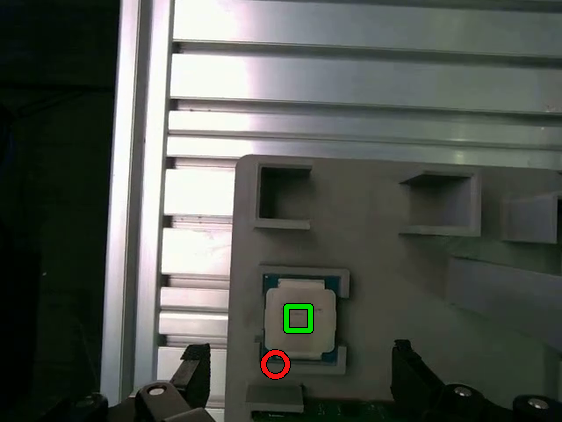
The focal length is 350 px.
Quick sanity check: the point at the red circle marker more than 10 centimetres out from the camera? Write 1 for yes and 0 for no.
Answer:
1
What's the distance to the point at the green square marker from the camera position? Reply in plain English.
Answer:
Somewhere near 21.1 centimetres.
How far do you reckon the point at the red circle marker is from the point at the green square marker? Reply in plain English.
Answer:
~3.3 centimetres
